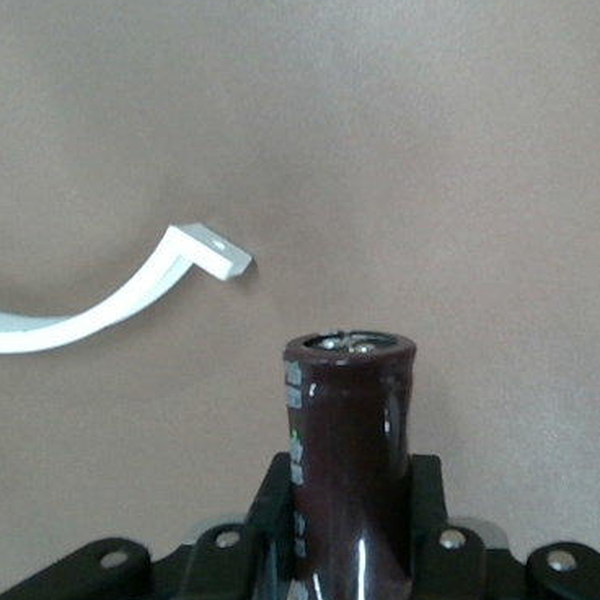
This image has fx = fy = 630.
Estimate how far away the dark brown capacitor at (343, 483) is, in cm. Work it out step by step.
Actual size: about 2.5 cm
Edge pixels: (292, 483), (408, 483)
Size in the image = 408 - 292 = 116 px
Distance from the camera = focal length * actual size / size in the image = 630 * 2.5 / 116 = 13.6 cm
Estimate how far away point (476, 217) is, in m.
0.236
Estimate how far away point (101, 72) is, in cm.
23.4
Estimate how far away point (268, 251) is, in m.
0.242
